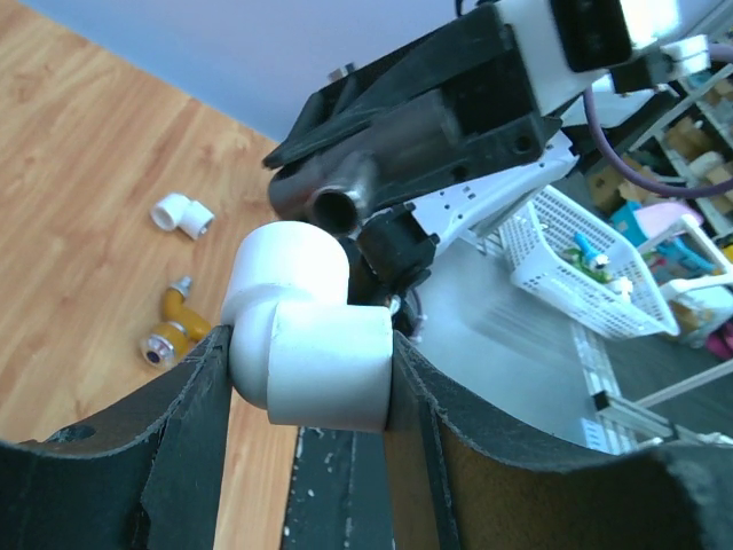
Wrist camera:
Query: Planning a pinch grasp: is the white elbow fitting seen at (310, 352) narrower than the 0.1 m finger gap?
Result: yes
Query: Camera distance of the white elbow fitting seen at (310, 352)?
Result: By my estimate, the white elbow fitting seen at (310, 352) is 0.12 m from the camera.
